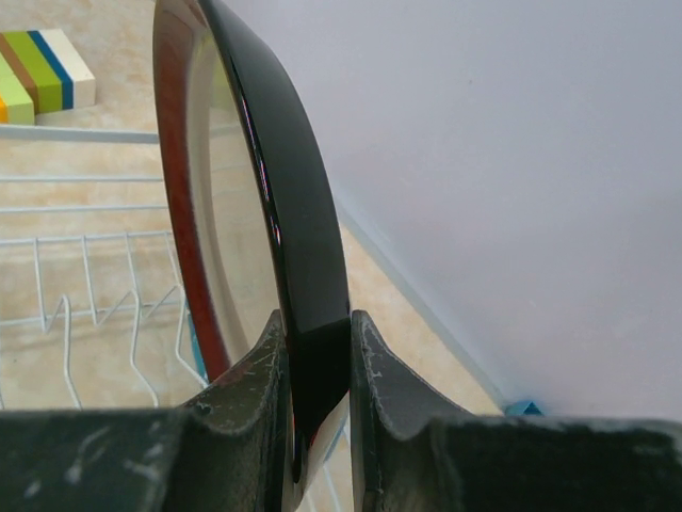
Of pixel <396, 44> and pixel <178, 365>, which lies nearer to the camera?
pixel <178, 365>

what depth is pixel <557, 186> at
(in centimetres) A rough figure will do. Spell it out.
thirty-eight centimetres

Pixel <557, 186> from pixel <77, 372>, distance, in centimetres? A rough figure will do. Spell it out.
thirty-nine centimetres

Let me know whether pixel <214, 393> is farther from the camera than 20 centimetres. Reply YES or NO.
NO

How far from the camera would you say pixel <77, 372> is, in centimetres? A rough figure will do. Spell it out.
thirty-one centimetres

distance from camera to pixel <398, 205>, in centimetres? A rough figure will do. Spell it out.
forty-eight centimetres

